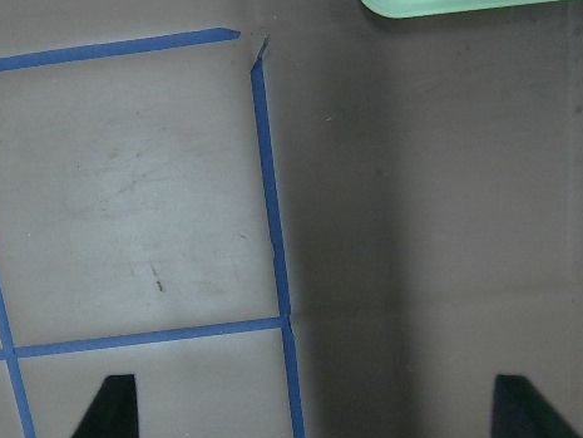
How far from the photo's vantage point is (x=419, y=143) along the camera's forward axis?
0.49 metres

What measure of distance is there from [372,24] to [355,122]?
0.261 ft

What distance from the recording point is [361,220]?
0.51m

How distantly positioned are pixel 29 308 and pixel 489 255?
0.41m

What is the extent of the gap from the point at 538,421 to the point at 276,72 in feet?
1.28

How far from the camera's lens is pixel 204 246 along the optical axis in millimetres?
510

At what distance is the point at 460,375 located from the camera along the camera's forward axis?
1.797 feet

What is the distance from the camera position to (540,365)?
54.1 cm

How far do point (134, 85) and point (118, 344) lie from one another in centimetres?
23.5

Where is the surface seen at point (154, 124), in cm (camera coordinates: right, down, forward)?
(-11.5, -7.9, 48.1)

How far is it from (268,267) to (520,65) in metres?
0.27

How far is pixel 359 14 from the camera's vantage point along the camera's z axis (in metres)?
0.47

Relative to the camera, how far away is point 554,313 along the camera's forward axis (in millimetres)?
526

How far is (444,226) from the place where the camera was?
1.680 feet

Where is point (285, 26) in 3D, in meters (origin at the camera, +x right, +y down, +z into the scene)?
(-0.005, -0.156, 0.468)

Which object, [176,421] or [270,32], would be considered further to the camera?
[176,421]

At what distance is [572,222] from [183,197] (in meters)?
0.33

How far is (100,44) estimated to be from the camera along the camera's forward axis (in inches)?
18.24

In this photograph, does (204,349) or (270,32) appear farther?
(204,349)

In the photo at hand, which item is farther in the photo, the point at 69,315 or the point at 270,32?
the point at 69,315

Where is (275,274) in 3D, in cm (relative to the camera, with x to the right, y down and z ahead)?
(-1.5, 4.9, 51.9)
